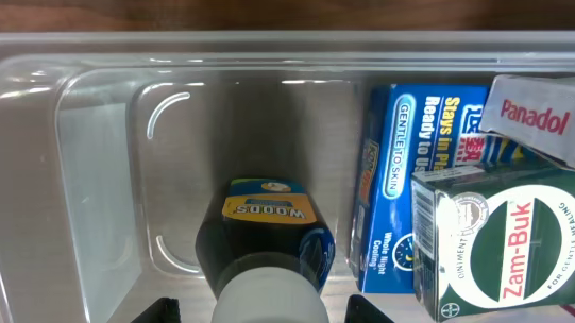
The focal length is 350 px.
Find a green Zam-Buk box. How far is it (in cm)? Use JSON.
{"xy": [502, 216], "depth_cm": 13.1}
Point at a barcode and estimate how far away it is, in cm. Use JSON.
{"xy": [424, 197], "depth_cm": 14.2}
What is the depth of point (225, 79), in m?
0.169
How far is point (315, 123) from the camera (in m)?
0.175
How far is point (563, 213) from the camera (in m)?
0.130
